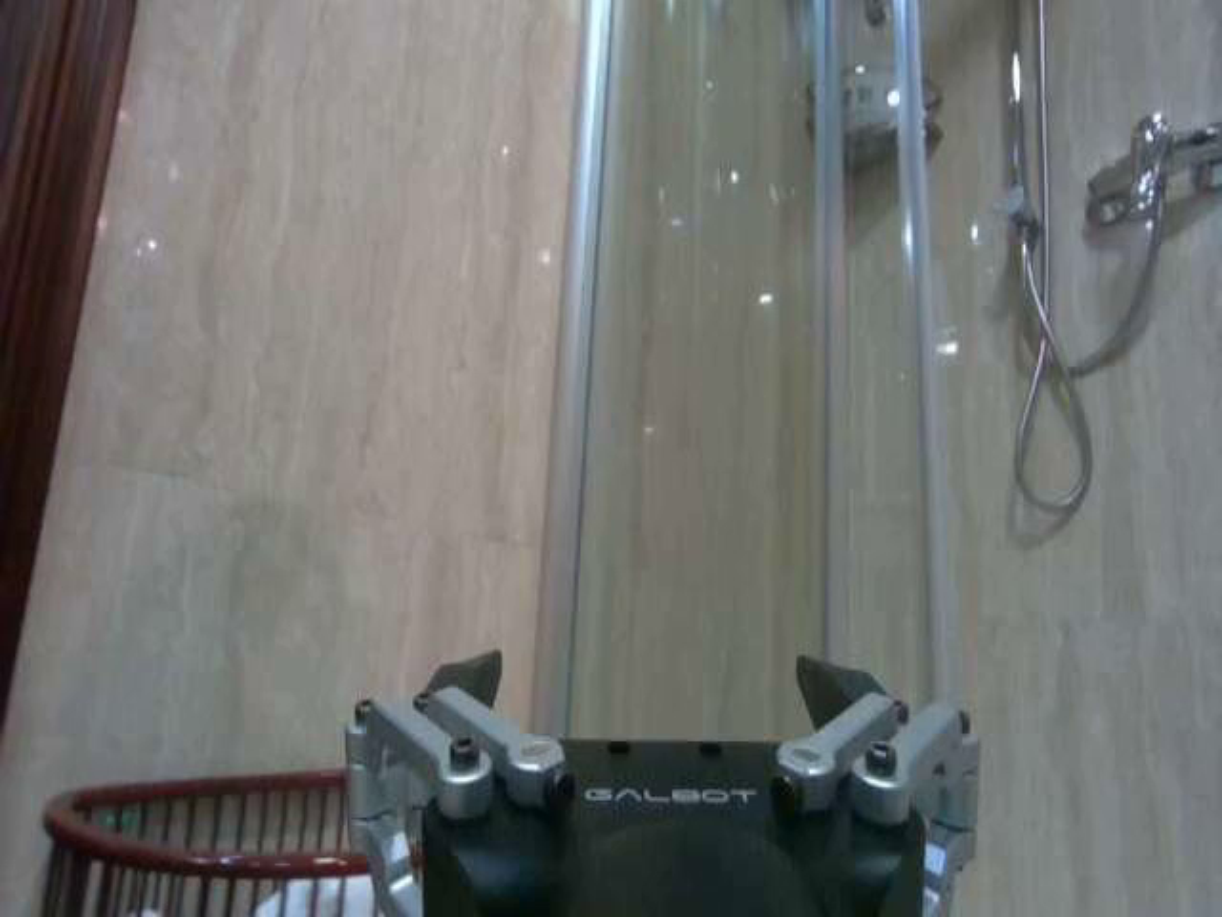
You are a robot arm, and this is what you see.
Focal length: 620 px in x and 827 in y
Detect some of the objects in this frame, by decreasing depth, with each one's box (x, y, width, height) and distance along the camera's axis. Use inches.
silver shower hose: [1014, 0, 153, 516], 49.0 in
glass shower door: [571, 0, 252, 737], 26.6 in
dark wooden door frame: [0, 0, 136, 722], 21.0 in
red laundry basket: [44, 770, 334, 147], 15.3 in

